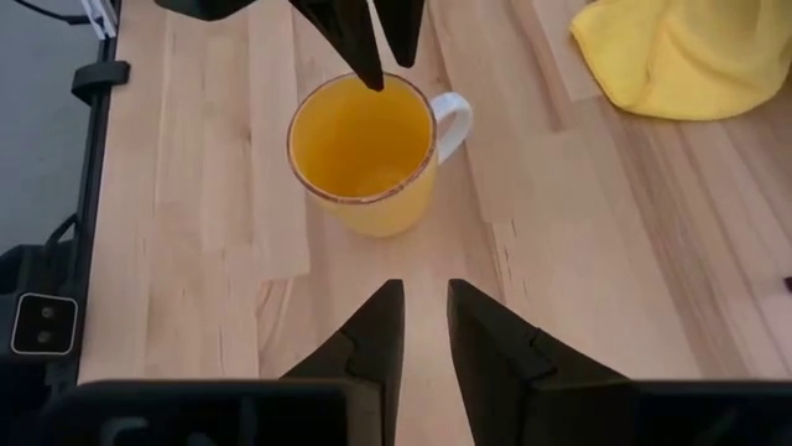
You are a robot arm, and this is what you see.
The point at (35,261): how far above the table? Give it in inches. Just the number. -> 1.2
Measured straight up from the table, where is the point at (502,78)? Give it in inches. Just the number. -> 0.0
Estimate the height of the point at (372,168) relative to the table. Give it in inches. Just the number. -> 1.1
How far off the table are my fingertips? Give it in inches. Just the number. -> 7.4
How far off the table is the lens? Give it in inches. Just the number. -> 11.7
